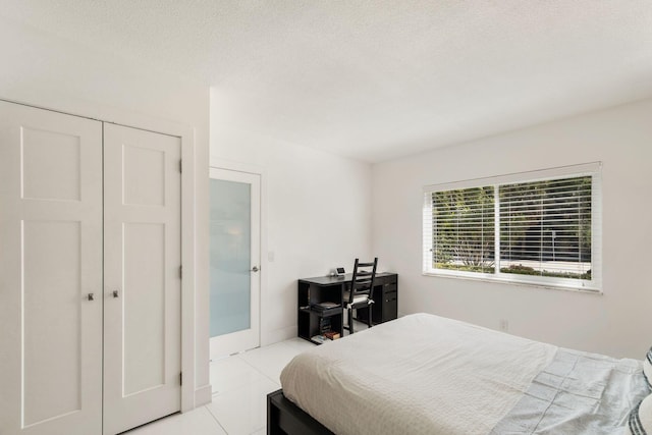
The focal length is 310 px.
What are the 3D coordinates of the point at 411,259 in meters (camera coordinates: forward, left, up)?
(4.38, -1.20, -0.59)

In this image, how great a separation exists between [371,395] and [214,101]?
254 centimetres

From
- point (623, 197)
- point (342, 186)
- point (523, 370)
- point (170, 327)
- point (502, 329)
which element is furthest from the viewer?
point (342, 186)

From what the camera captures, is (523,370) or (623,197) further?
(623,197)

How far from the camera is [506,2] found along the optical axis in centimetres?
155

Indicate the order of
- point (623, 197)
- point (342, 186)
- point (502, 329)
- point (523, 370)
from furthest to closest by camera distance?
point (342, 186)
point (502, 329)
point (623, 197)
point (523, 370)

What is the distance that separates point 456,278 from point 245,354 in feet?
8.75

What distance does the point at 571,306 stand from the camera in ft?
9.89

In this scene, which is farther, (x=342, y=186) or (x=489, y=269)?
(x=342, y=186)

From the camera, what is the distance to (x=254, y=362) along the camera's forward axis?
3.16 metres

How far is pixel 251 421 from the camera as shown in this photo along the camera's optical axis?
7.11 ft

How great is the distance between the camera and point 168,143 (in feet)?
7.37

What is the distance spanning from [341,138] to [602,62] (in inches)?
91.9

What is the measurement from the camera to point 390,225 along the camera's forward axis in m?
4.66

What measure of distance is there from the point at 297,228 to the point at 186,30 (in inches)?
101

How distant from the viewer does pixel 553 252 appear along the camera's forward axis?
10.5ft

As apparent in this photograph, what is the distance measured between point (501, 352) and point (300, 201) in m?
2.78

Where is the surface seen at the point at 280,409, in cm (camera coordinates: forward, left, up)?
(171, 25, -106)

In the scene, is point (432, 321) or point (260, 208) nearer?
point (432, 321)

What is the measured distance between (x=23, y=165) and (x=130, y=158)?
53 centimetres

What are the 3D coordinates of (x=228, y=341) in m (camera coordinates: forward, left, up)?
(3.32, 1.04, -1.33)

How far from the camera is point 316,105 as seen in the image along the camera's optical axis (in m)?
2.79

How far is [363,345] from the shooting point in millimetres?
1933
